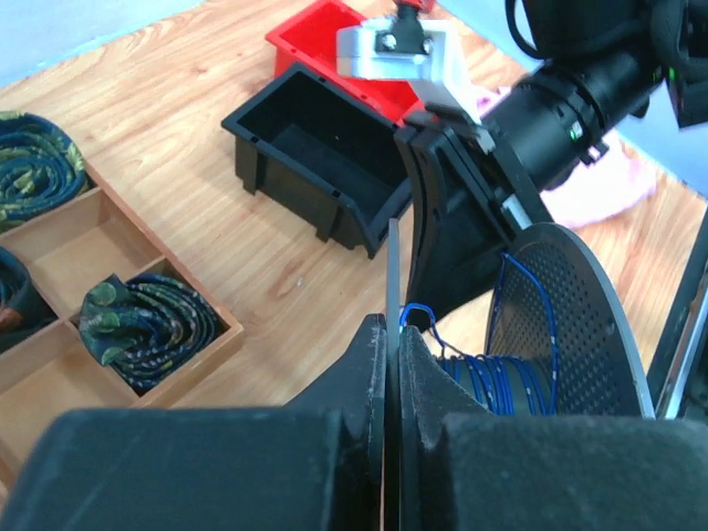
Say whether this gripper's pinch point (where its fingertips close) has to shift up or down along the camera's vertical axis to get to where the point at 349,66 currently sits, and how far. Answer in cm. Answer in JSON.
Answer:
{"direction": "up", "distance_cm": 11.6}

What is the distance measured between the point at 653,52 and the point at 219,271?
14.82 inches

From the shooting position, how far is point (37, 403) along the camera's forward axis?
0.372 metres

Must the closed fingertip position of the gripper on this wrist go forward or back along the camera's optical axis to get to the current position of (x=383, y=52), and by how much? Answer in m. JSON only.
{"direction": "forward", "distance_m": 0.074}

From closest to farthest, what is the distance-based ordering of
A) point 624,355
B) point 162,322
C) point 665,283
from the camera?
point 624,355 → point 162,322 → point 665,283

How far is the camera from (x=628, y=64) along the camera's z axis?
0.244 meters

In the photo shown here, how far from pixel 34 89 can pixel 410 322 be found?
468 mm

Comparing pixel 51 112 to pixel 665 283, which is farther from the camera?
pixel 665 283

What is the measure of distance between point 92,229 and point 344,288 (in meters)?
0.233

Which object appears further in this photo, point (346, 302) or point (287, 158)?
point (346, 302)

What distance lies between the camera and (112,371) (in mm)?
352

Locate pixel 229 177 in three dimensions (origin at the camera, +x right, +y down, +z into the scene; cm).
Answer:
(-12.8, -9.1, 50.9)

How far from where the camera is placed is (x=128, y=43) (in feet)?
1.862

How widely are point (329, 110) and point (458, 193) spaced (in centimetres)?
29.7

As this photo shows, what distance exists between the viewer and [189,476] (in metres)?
0.032

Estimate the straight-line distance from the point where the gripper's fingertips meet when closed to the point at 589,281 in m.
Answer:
0.063

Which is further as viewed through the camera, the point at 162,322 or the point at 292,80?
the point at 292,80

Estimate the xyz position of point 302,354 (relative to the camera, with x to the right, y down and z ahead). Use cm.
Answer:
(-4.5, 8.0, 43.6)

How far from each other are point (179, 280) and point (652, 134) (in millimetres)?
752

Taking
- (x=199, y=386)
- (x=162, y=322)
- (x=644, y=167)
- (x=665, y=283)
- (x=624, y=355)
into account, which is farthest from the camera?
(x=644, y=167)

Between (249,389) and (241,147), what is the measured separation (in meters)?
0.222

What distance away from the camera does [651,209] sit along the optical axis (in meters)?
0.637

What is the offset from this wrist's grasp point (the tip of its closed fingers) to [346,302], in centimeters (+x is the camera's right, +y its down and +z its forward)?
(-1.9, 1.6, 32.1)

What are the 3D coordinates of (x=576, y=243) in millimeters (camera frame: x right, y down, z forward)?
(76, -7, 156)

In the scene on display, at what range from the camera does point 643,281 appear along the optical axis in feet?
1.866

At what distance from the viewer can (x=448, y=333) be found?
476 mm

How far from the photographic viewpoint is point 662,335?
21.05 inches
